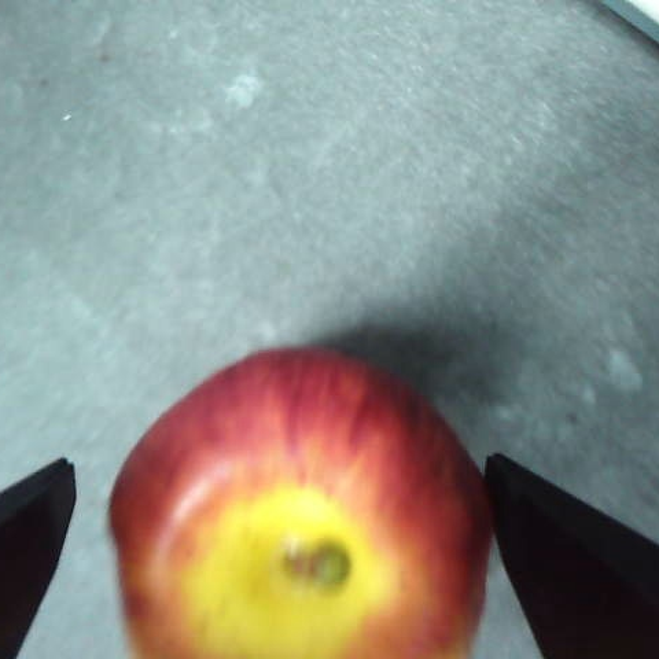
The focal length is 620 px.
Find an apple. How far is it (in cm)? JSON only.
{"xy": [301, 515], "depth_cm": 9.7}
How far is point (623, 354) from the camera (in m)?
0.152
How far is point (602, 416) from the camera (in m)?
0.151
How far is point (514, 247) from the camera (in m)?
0.158
